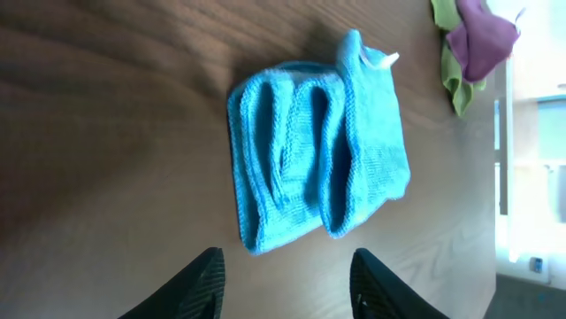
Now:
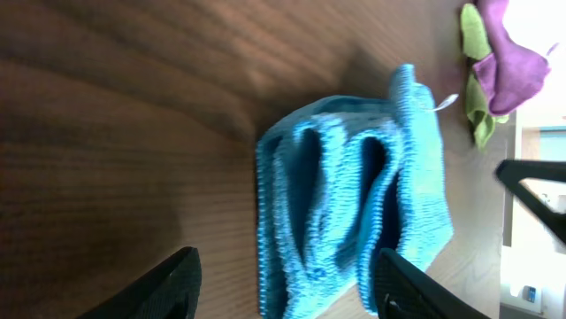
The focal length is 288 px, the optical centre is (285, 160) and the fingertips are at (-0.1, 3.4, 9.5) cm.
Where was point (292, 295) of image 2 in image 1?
[262, 219]
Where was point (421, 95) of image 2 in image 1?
[372, 57]
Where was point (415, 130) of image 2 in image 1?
[356, 81]
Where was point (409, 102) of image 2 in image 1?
[354, 61]
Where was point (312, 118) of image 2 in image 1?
[265, 72]
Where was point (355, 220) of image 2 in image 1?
[314, 162]
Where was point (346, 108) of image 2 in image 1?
[302, 70]
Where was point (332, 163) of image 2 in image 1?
[284, 108]
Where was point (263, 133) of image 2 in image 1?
[232, 91]
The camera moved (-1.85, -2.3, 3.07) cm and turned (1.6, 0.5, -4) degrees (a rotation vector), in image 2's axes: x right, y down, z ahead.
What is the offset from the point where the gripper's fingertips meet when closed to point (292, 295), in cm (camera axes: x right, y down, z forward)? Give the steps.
Match in image 1: (262, 219)
Lens distortion: small
Corrected for the turn = (262, 219) rotated by (-1.6, -0.5, 4) degrees = (255, 226)
Parallax in y = 226 - 295 = -69 px
Pixels from centre = 226 - 160 = 66 px
Depth = (focal length * move down - pixels from centre * move ahead) / parallax = (288 * (-2.3) - 66 * 3.07) / (-69) = (-662.4 - 202.62) / (-69) = -865.02 / (-69) = 12.5 cm
Right of the camera = (x - centre x) * depth / focal length = (292 - 285) * 12.5 / 288 = 0.3 cm
Down from the camera = (y - centre y) * depth / focal length = (295 - 160) * 12.5 / 288 = 5.9 cm
Offset = (right, down, depth) - fingertips = (0.3, 5.9, 12.5) - (-0.1, 3.4, 9.5) = (0.4, 2.5, 3.0) cm
Would the fingertips close on that exact spot? no
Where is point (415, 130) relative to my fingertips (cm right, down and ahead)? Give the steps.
Match in image 1: (356, 81)
Lens distortion: small
Corrected for the turn = (356, 81) rotated by (-1.6, -0.5, 4) degrees = (358, 95)
Parallax in x = 358 - 415 = -57 px
Pixels from centre = 358 - 285 = 73 px
Depth = (focal length * move right - pixels from centre * move ahead) / parallax = (288 * (-1.85) - 73 * 3.07) / (-57) = (-532.8 - 224.11) / (-57) = -756.91 / (-57) = 13.3 cm
Right of the camera = (x - centre x) * depth / focal length = (415 - 285) * 13.3 / 288 = 6.0 cm
Down from the camera = (y - centre y) * depth / focal length = (130 - 160) * 13.3 / 288 = -1.4 cm
Offset = (right, down, depth) - fingertips = (6.0, -1.4, 13.3) - (-0.1, 3.4, 9.5) = (6.1, -4.8, 3.8) cm
Would the fingertips close on that exact spot? no
